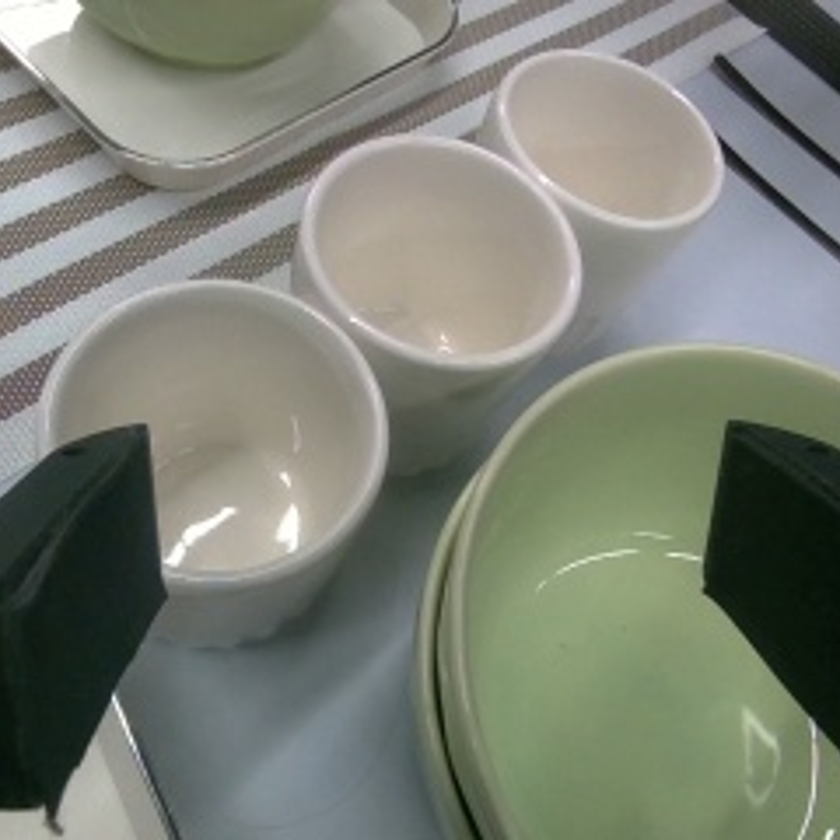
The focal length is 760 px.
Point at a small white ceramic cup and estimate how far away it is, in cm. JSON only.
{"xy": [435, 253], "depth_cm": 20.6}
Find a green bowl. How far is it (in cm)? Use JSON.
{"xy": [631, 733], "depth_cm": 16.9}
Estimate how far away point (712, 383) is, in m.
0.15
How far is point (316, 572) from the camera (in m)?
0.14
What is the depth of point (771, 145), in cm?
31.3
